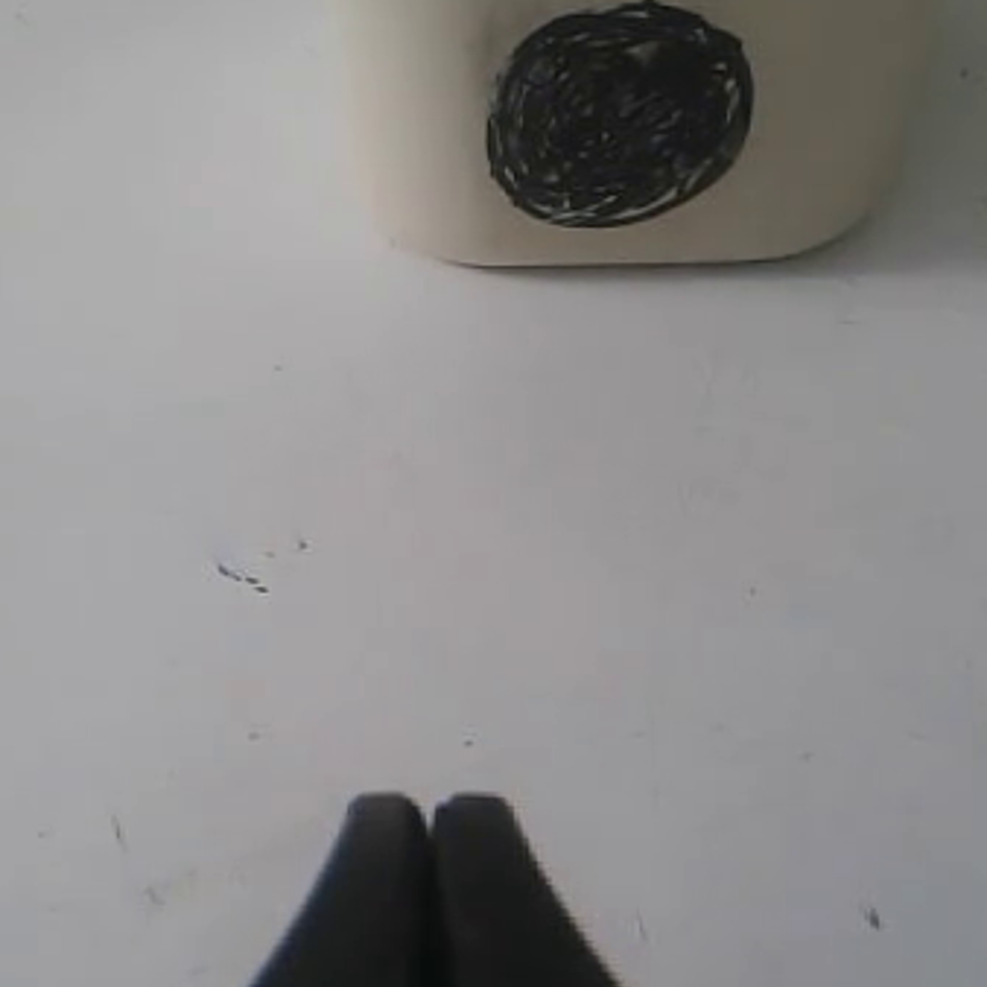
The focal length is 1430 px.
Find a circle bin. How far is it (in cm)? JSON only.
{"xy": [591, 97], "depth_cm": 35.9}
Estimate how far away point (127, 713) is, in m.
0.294
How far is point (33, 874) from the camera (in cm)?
26.6
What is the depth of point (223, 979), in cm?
24.9
